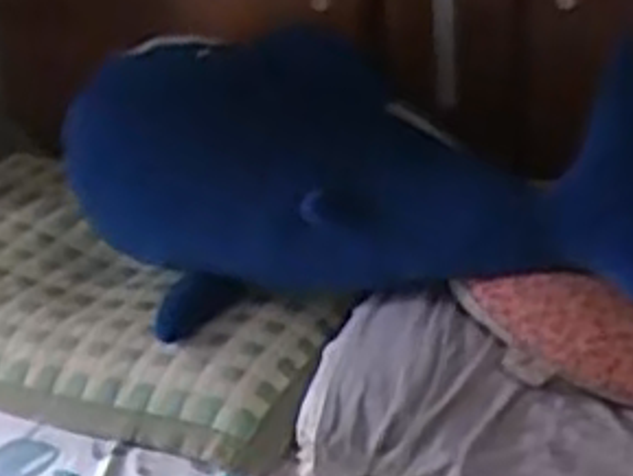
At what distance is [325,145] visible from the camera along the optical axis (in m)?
1.425

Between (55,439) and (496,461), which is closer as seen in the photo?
(496,461)

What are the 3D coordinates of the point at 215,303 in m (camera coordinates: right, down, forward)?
(-0.117, 0.077, 1.496)

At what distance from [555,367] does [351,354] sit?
8.97 inches

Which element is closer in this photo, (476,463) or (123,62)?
(476,463)

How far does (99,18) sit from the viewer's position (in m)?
1.722

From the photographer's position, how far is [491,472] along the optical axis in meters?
1.189

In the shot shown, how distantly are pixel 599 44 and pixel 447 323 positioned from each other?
0.371 m

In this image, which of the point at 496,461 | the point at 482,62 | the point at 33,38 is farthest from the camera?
the point at 33,38

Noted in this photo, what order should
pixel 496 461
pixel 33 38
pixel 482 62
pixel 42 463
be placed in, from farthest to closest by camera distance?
pixel 33 38 → pixel 482 62 → pixel 42 463 → pixel 496 461

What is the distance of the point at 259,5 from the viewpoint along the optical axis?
5.257ft

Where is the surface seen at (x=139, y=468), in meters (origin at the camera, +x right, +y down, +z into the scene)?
(-0.183, 0.238, 1.334)

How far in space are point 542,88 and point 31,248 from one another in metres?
0.667

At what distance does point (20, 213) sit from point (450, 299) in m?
0.664

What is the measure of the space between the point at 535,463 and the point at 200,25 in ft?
2.588

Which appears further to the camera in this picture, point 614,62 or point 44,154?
point 44,154

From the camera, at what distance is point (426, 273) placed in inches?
53.11

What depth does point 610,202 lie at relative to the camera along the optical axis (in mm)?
1237

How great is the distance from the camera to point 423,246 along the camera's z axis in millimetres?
1320

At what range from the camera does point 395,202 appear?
4.359 ft

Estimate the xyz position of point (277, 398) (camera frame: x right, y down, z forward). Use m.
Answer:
(-0.041, 0.169, 1.356)

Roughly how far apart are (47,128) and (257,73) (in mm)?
533

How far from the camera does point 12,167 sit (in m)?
1.796
